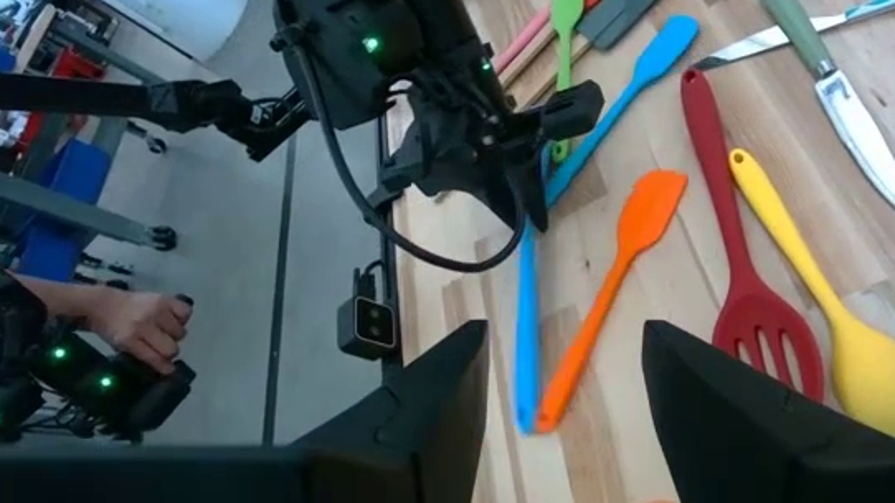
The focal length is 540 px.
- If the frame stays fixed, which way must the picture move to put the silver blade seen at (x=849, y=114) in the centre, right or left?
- left
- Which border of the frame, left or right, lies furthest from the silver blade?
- left
